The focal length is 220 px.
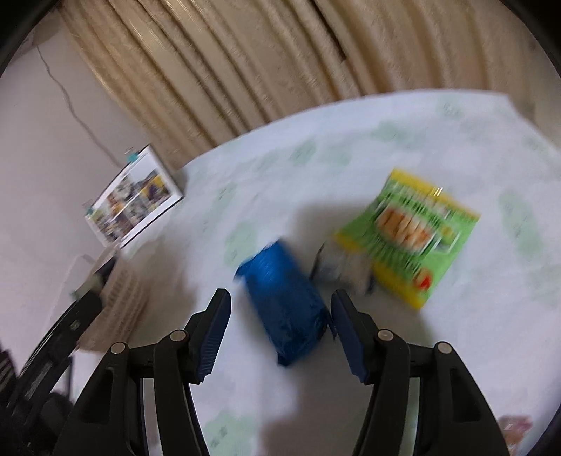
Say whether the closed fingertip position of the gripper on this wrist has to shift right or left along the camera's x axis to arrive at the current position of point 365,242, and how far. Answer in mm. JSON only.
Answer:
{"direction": "right", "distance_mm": 59}

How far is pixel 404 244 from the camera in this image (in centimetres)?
12.4

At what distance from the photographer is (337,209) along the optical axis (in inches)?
7.38

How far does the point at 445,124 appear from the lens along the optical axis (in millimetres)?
184

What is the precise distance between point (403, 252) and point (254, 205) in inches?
7.14

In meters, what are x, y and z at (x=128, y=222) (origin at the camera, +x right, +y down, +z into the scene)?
(-0.363, -0.039, 0.425)

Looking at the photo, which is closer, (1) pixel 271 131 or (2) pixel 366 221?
(2) pixel 366 221

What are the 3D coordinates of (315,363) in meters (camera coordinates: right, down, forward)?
(0.022, 0.077, 0.114)

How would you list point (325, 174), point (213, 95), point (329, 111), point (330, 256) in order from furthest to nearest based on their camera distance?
1. point (213, 95)
2. point (329, 111)
3. point (325, 174)
4. point (330, 256)

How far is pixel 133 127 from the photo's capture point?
0.881 m

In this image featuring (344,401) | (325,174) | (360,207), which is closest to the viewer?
(344,401)

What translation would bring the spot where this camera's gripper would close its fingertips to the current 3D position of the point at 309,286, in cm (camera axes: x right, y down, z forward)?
(1.8, -0.6, 0.2)

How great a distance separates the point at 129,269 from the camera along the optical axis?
216mm

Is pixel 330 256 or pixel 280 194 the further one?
pixel 280 194

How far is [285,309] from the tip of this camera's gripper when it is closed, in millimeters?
8

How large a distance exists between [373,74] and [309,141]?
0.564m

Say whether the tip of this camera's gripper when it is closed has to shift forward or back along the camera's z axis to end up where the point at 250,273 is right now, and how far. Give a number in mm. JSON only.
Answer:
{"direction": "forward", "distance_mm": 32}

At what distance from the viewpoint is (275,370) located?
0.122 meters

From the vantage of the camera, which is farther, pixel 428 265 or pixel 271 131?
pixel 271 131

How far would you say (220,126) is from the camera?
816 mm

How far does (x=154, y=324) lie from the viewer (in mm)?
208

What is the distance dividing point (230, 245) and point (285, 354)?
0.470ft

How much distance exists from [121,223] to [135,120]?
0.848 metres

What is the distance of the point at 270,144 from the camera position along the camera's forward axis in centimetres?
34.6

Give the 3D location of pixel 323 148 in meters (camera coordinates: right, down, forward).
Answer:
(0.059, -0.120, 0.266)

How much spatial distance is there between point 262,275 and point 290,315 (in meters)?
0.039

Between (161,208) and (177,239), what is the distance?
16.4cm
